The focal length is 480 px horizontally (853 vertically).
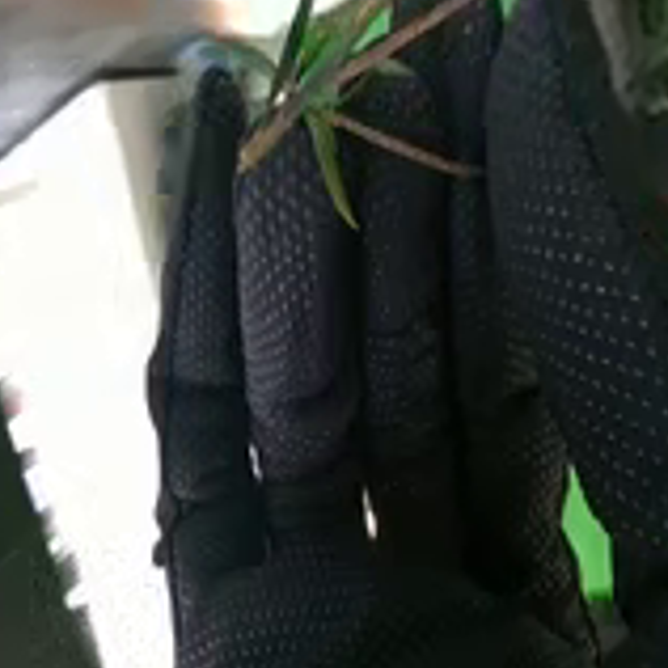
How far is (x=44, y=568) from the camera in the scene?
0.898 metres

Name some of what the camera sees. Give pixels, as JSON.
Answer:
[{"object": "leafy stem", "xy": [344, 73]}]

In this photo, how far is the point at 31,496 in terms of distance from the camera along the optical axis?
0.903 metres

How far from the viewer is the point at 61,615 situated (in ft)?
3.001

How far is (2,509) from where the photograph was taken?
841 millimetres
